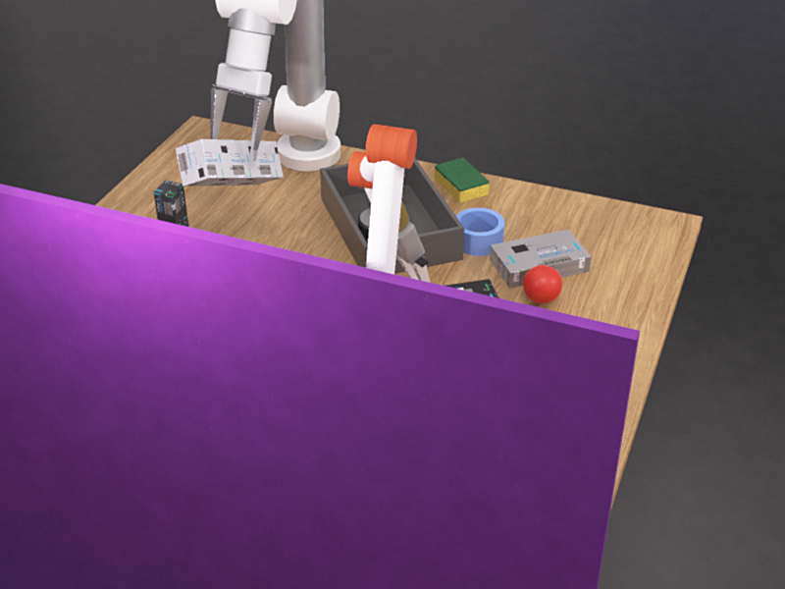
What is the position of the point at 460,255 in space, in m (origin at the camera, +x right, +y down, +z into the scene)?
(0.132, -0.075, 2.261)

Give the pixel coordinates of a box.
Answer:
(228,163)

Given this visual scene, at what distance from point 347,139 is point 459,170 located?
1.744 meters

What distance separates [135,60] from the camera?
467.2 centimetres

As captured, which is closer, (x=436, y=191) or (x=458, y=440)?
(x=458, y=440)

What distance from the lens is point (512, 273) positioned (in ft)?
7.136

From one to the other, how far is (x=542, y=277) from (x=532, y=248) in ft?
0.427

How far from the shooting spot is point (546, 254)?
7.284 feet

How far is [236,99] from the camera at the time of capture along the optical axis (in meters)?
4.406

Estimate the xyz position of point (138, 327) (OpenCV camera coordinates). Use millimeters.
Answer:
(-384, 50, 1763)

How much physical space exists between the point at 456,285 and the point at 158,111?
2.481 meters

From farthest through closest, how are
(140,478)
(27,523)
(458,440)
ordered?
1. (27,523)
2. (140,478)
3. (458,440)

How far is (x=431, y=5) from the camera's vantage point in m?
5.100

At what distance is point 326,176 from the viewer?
2.374 meters

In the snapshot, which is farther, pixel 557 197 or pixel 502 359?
pixel 557 197

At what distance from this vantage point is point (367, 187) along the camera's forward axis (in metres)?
1.807

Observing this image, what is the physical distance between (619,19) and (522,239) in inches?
118.60

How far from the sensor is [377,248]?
1.669 metres
